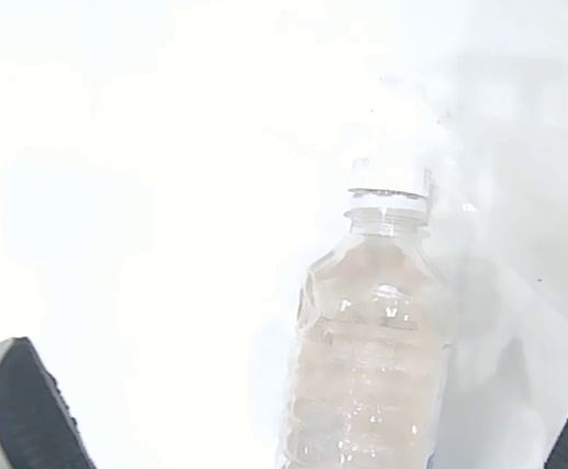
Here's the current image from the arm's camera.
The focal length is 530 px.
camera distance: point [347, 77] less than point [324, 298]? (Y/N)
Answer: N.
Which is nearer to us in this shot, point [292, 79] or point [410, 222]?
Answer: Point [410, 222].
Judging from the image, how far is point [292, 79] from point [425, 9] in centimeters?
Answer: 6.1 centimetres.
Can you tell how far point [534, 98] is from the camera in centimeters?
Answer: 22.9 centimetres.
Taking depth into account, what's the distance between point [516, 425] and point [534, 98] in centimeters?
Answer: 14.4 centimetres.
If I'm looking through this camera, how far away is point [516, 425] in centimeters?
Answer: 22.7 centimetres.
